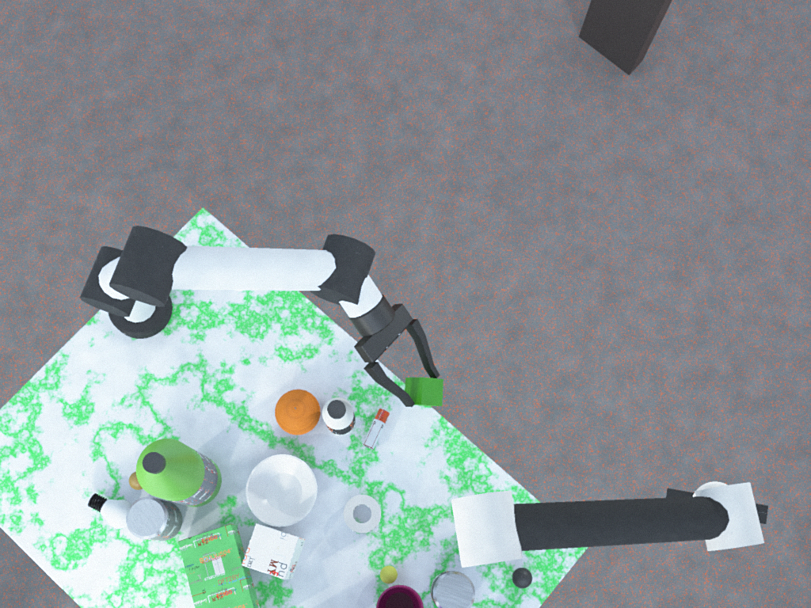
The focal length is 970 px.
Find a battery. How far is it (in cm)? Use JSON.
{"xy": [376, 428], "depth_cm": 168.5}
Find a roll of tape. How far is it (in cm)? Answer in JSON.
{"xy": [356, 503], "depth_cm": 165.3}
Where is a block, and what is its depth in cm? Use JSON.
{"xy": [424, 390], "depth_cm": 161.1}
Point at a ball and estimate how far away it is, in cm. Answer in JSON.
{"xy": [522, 578], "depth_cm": 161.0}
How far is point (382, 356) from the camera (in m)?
2.668
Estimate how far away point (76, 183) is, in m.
2.790
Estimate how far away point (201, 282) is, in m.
1.408
